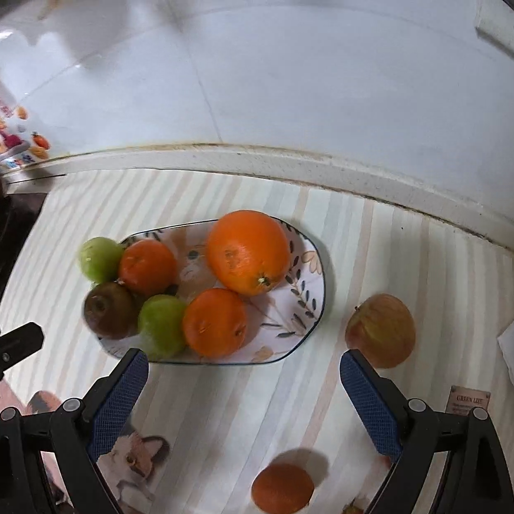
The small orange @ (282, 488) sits 15.9 cm from the camera.
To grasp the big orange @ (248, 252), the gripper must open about 7.2 cm.
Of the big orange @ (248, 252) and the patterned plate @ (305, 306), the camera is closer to the big orange.
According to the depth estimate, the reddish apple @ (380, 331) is 18.0 cm from the camera.
